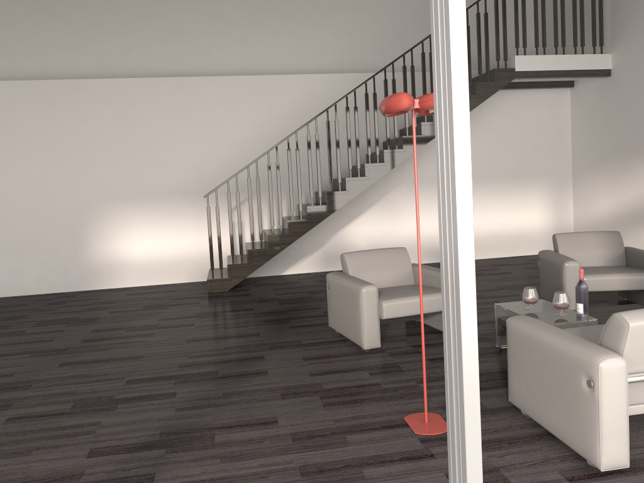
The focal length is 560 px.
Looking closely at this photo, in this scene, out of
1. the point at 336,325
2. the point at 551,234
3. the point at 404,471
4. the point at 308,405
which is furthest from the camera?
the point at 551,234

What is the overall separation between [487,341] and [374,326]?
3.14ft

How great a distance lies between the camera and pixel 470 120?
8.84 metres

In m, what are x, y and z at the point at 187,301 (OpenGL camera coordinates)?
(-1.65, -1.00, -6.83)

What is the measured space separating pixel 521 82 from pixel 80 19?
276 inches

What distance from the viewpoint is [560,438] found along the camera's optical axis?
107 inches

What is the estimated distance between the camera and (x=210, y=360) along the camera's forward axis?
444 cm

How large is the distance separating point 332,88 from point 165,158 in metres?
2.69

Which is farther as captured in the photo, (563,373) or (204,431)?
(204,431)

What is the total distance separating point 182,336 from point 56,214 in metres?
3.82

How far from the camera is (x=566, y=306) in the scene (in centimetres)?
385

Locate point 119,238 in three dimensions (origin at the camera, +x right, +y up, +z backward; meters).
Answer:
(-2.92, -0.26, -8.06)

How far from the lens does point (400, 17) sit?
31.4ft

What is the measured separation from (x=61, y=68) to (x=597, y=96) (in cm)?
827

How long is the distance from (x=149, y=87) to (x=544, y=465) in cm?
714

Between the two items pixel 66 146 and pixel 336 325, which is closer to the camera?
pixel 336 325

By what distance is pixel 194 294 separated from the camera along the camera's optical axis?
24.0 ft

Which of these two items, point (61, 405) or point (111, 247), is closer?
point (61, 405)

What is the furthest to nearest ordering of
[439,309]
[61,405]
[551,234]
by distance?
[551,234]
[439,309]
[61,405]

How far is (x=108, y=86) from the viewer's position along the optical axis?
792cm

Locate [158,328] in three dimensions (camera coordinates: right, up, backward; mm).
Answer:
(-1633, -1083, -5555)

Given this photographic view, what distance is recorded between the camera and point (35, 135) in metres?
7.80

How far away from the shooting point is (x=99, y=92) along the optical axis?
790 centimetres
